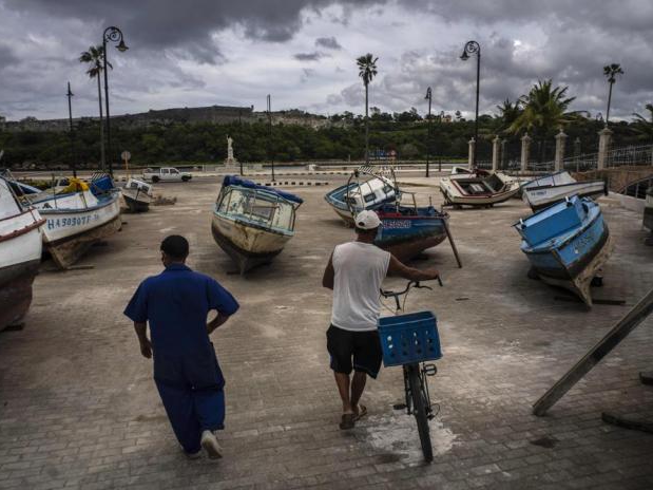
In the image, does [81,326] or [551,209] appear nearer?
[81,326]

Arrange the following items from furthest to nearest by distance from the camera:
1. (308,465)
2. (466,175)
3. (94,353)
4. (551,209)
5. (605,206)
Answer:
(466,175) → (605,206) → (551,209) → (94,353) → (308,465)

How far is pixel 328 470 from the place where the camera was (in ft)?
13.4

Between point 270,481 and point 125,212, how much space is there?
20829 mm

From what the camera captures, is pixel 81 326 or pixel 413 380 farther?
pixel 81 326

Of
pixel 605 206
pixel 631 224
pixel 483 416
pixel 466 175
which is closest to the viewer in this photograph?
pixel 483 416

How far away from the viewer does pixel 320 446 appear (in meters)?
4.43

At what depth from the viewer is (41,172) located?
56.1 m

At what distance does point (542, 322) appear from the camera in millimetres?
7842

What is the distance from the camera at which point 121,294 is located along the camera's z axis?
32.3ft

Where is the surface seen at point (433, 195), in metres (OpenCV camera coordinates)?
(5.89, -2.72, 28.91)

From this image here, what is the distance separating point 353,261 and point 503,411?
220 cm

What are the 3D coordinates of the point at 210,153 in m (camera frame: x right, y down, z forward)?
(-16.00, -12.58, 71.15)

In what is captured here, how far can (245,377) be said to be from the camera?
19.7ft

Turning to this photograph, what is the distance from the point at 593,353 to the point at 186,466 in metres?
3.55

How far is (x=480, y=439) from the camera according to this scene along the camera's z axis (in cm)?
451

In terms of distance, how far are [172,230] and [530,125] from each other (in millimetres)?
37097

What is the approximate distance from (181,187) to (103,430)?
3308cm

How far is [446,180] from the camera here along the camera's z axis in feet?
77.7

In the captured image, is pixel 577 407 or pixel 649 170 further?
pixel 649 170

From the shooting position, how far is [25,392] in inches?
220

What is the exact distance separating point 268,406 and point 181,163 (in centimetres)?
6601

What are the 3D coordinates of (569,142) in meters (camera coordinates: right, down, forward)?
(24.09, -10.22, 52.28)
